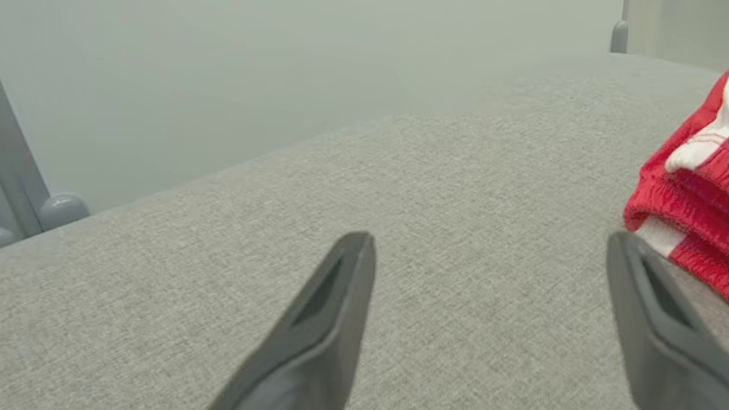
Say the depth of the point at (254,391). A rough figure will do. 0.07 m.
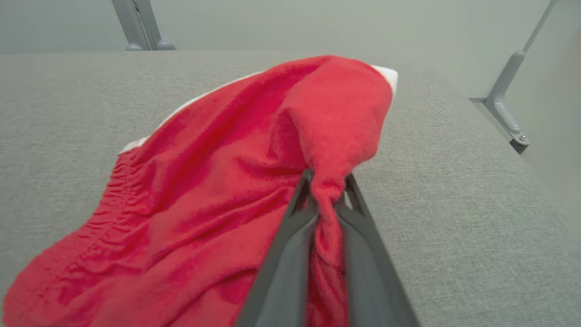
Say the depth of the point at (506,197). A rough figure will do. 0.20 m.
